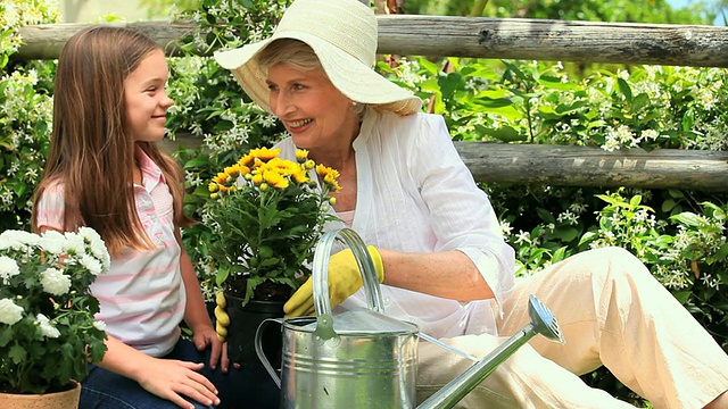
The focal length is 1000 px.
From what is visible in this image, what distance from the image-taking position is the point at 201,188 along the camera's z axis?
316cm

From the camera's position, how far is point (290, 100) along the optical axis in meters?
2.29

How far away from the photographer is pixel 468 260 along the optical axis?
2.19 metres

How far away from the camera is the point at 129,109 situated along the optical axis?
2.22 meters

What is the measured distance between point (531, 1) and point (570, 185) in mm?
9502

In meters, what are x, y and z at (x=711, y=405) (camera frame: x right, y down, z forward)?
(0.74, 0.43, 2.14)

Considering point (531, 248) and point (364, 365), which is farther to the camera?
point (531, 248)

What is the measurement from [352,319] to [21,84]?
6.18 ft

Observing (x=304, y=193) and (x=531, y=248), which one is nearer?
(x=304, y=193)

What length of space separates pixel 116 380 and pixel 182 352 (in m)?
0.27

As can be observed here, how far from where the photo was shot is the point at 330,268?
2.04m

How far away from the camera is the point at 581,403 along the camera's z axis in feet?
6.67

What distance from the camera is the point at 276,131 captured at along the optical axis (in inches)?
128

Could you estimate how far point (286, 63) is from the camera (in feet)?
7.56

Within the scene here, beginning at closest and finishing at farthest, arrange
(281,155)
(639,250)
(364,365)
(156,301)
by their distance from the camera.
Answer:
(364,365), (156,301), (281,155), (639,250)

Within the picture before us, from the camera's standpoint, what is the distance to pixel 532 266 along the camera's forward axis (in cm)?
316

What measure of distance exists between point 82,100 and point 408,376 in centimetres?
96

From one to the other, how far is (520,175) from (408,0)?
32.4 feet

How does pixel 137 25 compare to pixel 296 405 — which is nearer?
pixel 296 405

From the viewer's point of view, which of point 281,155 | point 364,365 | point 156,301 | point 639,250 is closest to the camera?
point 364,365

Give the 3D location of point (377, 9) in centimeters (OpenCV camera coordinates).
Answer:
(5, -77, 395)

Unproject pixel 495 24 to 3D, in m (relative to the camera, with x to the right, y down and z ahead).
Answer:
(0.42, -0.58, 3.23)

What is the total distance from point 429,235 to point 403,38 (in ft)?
3.44
